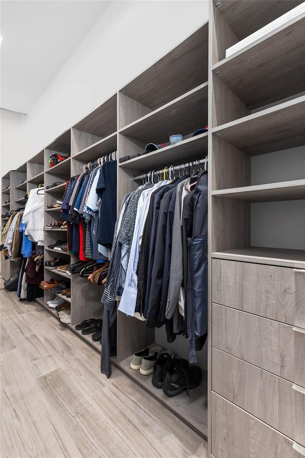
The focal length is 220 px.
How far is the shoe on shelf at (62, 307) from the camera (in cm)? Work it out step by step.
Edges: (55, 308), (70, 305)
Real size across the line of sight: about 18.6 cm
Size in the image = sqrt((70 - 55)^2 + (308 - 305)^2) = 15 px
Depth = focal length * real size / size in the image = 220 * 18.6 / 15 = 272.8 cm
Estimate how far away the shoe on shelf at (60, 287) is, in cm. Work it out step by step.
Edges: (50, 288), (70, 288)
Real size across the line of sight: about 23.8 cm
Size in the image = 70 - 50 = 20 px
Depth = focal length * real size / size in the image = 220 * 23.8 / 20 = 261.8 cm
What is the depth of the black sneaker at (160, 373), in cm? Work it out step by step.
Edges: (165, 352), (154, 387)
Real size across the line of sight: about 25.3 cm
Size in the image = sqrt((165 - 154)^2 + (387 - 352)^2) = 37 px
Depth = focal length * real size / size in the image = 220 * 25.3 / 37 = 150.4 cm
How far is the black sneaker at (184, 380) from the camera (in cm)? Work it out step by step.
Edges: (163, 377), (202, 377)
Real size across the line of sight: about 25.5 cm
Size in the image = 202 - 163 = 39 px
Depth = focal length * real size / size in the image = 220 * 25.5 / 39 = 143.8 cm
